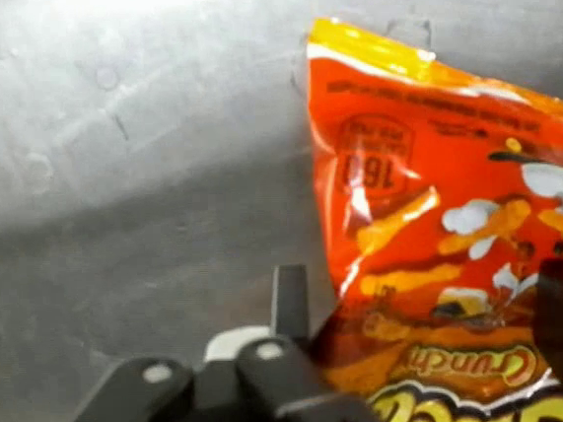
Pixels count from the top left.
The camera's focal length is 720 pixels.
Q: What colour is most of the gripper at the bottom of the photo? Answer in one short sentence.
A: The gripper is mostly black.
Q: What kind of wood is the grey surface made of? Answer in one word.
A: Metal
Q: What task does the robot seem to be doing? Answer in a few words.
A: Picking up a snack bag
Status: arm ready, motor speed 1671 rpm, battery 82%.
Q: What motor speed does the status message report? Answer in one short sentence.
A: The motor speed is 1671 rpm.
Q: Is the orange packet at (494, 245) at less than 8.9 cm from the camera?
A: nope
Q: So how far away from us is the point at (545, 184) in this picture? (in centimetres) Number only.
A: 15.2
